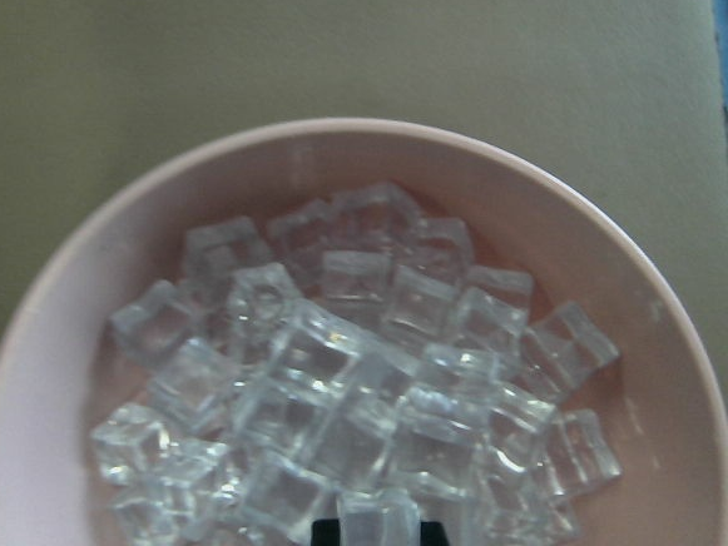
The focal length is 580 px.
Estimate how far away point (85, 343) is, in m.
0.185
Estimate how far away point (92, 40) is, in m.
0.248
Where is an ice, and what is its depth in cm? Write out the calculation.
Position in the image: (384, 517)
Endpoints: (338, 517), (419, 517)
Span in pixels = 419 − 338 = 81 px
Physical span ≈ 2.2 cm
Distance = focal length × physical span ÷ span in pixels = 580 × 2.2 ÷ 81 = 15.8 cm
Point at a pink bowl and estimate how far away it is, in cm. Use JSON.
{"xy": [53, 383], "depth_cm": 17.4}
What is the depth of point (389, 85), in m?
0.249
